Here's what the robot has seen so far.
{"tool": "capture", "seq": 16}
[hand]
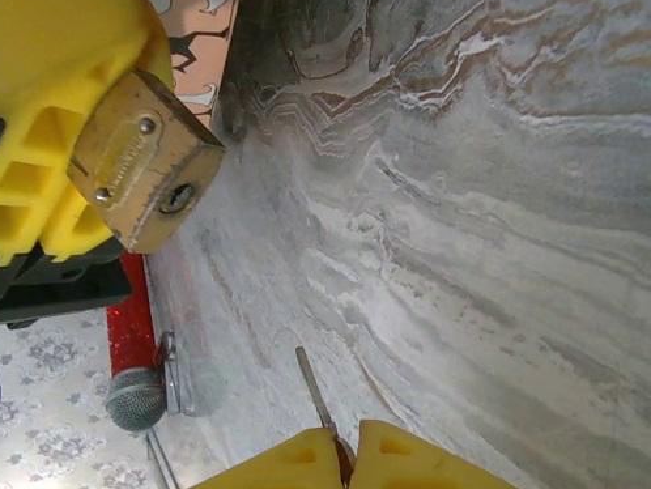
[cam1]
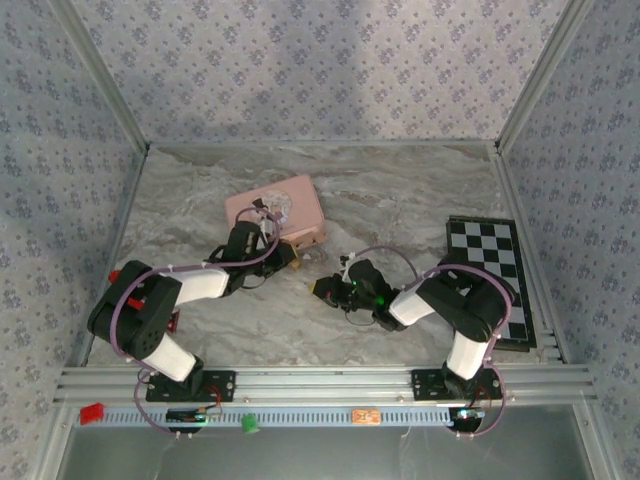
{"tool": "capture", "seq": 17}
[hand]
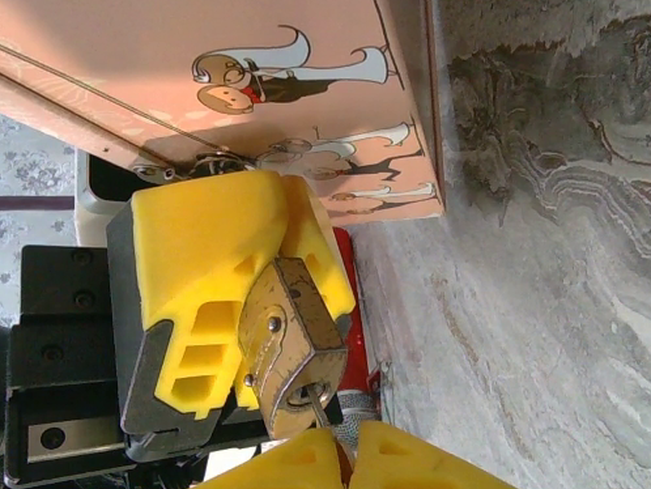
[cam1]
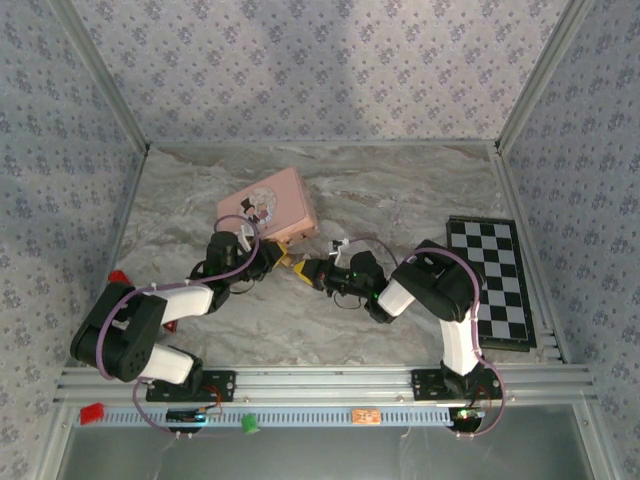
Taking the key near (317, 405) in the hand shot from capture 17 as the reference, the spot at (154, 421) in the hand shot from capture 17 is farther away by 0.03m.
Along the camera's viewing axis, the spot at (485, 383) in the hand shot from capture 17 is 0.22m out.
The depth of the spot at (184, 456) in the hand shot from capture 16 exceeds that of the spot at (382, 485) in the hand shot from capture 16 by 0.34m.
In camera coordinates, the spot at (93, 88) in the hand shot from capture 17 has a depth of 0.10m.
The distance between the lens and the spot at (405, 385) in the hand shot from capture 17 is 0.36m.
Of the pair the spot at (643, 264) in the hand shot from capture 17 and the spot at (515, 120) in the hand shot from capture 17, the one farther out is the spot at (515, 120) in the hand shot from capture 17.
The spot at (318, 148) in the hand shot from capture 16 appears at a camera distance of 0.16m.
